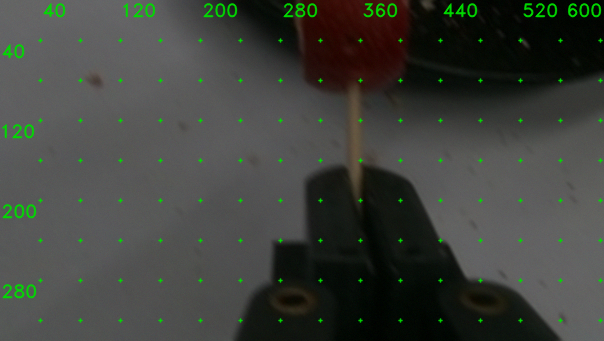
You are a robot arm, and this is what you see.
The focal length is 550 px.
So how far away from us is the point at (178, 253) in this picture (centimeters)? 13.9 cm
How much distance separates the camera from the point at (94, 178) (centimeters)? 14.8 cm
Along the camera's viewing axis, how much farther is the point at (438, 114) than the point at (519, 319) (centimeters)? 12.4 cm
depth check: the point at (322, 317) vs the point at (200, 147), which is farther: the point at (200, 147)
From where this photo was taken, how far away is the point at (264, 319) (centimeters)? 6.7 cm
